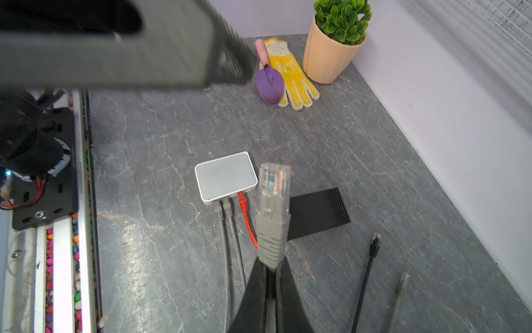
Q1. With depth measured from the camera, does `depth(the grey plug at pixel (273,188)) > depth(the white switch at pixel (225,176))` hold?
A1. no

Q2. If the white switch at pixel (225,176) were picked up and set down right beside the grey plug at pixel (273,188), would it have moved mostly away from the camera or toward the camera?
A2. toward the camera

